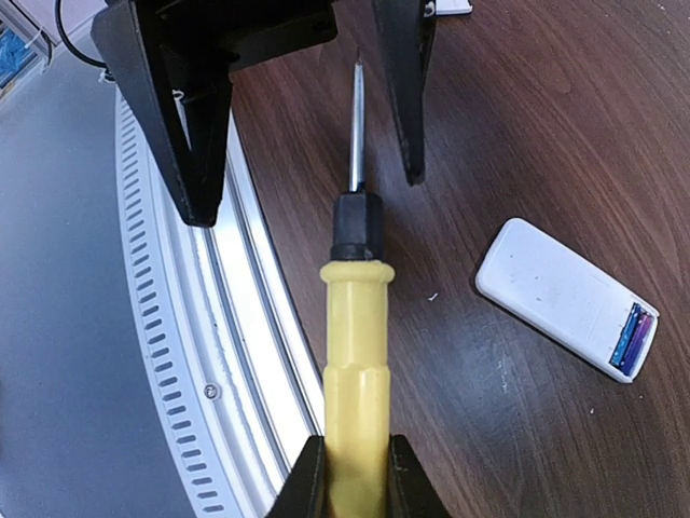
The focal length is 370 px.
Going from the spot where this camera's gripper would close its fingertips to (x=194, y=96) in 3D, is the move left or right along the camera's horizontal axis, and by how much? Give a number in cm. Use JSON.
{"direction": "left", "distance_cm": 6.3}

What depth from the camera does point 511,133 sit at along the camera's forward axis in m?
0.248

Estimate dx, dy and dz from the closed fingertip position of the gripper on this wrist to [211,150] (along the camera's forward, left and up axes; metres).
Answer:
(0.025, 0.049, 0.091)

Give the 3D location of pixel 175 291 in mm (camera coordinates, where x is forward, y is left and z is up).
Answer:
(251, 131, -26)

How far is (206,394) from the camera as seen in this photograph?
223 millimetres

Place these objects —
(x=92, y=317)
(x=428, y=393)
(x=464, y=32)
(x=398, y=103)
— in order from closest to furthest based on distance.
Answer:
1. (x=398, y=103)
2. (x=428, y=393)
3. (x=92, y=317)
4. (x=464, y=32)

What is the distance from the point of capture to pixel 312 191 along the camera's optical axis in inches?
10.15

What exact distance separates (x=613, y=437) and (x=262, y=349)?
0.248 metres

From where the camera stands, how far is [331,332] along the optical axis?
87 mm

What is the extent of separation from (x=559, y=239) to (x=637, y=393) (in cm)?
12.5

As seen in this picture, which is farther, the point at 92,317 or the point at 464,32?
the point at 464,32

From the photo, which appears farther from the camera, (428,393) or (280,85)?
(280,85)

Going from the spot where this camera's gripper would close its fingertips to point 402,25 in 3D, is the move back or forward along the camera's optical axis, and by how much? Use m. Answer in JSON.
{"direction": "back", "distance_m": 0.017}

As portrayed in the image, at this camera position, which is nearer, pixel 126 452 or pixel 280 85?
pixel 126 452

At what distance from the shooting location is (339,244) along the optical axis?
0.089 metres

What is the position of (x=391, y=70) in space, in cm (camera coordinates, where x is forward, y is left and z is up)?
(7.9, -1.0, 4.4)

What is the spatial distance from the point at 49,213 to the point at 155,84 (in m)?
0.344

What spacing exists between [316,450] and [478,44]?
0.329 meters

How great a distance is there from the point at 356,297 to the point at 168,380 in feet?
0.707

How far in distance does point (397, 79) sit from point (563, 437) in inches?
9.03

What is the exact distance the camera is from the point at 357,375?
0.083m

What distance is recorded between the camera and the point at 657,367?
7.34 inches

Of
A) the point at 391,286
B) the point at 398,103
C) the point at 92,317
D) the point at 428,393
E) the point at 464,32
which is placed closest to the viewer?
the point at 398,103

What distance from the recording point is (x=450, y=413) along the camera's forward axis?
205mm

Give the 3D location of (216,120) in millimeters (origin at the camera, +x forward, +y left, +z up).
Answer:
(123, 50, 50)

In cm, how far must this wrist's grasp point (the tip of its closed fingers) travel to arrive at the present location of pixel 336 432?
1.8

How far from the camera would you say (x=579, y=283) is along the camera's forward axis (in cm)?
19.6
